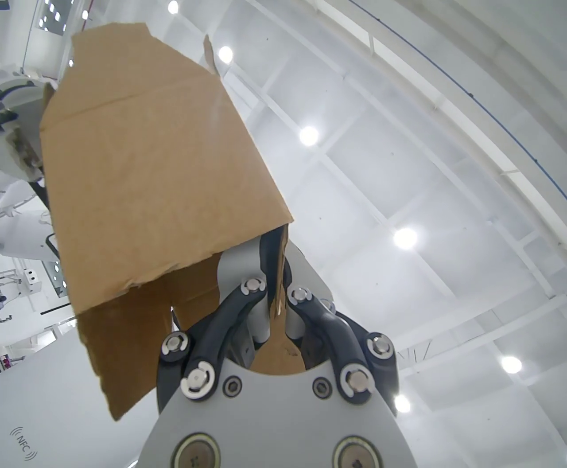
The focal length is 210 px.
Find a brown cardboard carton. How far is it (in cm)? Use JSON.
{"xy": [158, 177], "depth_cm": 10.1}
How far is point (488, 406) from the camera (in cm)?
362.9
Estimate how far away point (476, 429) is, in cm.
366.0
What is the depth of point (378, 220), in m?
4.519
